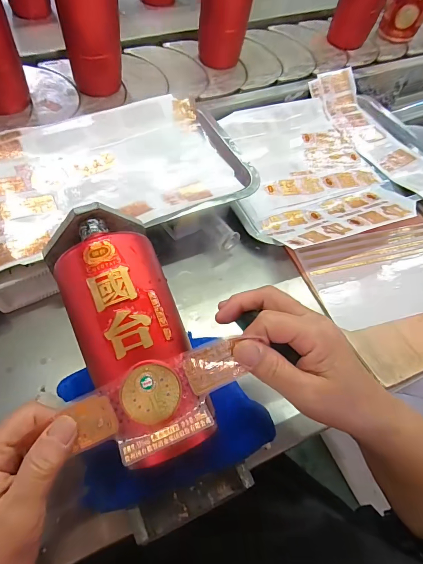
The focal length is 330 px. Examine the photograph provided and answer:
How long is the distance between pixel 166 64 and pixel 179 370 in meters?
0.576

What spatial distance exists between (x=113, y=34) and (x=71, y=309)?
1.452ft

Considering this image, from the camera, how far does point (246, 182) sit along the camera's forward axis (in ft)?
1.367

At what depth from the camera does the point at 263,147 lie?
0.547 meters

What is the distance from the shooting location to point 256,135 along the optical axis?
0.558 m

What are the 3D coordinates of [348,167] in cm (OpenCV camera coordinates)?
(20.8, -17.5, 53.3)

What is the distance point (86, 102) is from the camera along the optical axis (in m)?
0.529

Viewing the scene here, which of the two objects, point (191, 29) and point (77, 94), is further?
point (191, 29)

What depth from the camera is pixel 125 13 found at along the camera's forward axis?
0.636 m

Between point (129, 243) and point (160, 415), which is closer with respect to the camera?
point (160, 415)

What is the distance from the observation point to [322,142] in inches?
22.29

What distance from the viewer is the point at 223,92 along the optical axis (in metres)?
0.563

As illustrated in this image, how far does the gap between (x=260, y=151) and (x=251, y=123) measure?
0.198 ft

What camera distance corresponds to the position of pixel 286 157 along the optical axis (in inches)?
21.31

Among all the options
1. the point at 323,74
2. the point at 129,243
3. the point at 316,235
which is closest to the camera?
the point at 129,243

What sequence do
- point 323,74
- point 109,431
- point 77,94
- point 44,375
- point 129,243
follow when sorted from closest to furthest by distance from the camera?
point 109,431 < point 129,243 < point 44,375 < point 77,94 < point 323,74

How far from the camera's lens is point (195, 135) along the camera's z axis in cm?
46.8

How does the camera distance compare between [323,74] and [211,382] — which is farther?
[323,74]

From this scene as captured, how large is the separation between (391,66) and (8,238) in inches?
28.28

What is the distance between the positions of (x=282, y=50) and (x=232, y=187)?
1.358 feet

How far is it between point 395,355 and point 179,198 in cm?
30.1

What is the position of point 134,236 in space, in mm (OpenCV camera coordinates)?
(-64, -36, 267)

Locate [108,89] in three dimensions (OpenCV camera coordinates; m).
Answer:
(-0.168, -0.309, 0.534)
